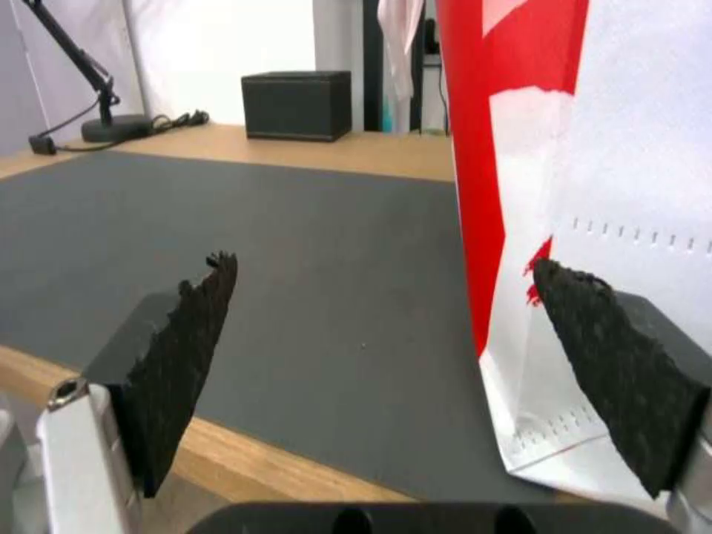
Query: how far away is the spot at (542, 478) from the camera in this shot
A. 320 mm B. 176 mm
Result: B. 176 mm
Query: Is it more than 600 mm from the camera to the spot at (31, 101)?
A. No B. Yes
Result: B. Yes
Query: how far away is the spot at (296, 263) from the camera in this shot
A. 1382 mm B. 184 mm C. 361 mm D. 706 mm
Result: C. 361 mm
